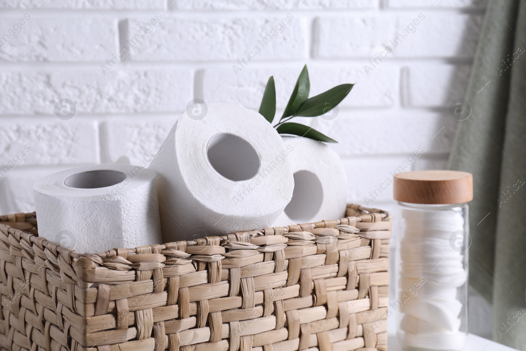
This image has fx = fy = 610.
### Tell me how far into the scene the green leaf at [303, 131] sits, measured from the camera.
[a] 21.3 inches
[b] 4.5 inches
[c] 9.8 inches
a

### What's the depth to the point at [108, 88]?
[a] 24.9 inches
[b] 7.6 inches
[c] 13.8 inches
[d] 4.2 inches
a

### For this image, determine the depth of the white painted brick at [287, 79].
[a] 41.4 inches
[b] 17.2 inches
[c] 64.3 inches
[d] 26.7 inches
d

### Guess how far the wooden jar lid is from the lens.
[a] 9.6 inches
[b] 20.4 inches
b

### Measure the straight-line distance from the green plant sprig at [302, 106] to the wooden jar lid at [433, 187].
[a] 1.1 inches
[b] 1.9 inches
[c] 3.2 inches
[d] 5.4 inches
d

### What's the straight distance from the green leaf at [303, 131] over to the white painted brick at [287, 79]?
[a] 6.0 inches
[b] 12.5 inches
a

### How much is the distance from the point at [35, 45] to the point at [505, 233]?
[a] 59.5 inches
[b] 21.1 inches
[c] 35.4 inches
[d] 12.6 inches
b

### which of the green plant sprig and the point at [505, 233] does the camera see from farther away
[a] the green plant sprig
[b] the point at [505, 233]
b

